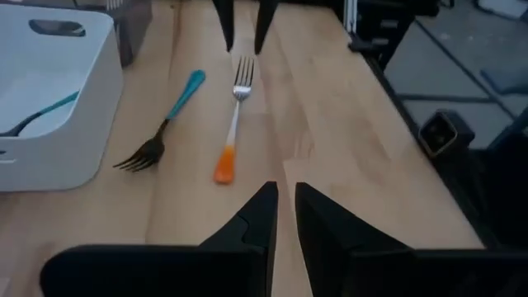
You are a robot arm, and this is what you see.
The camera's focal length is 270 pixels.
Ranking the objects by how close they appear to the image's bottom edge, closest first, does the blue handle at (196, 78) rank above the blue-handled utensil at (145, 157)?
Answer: no
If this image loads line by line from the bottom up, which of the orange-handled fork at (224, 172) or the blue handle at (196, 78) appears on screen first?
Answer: the orange-handled fork
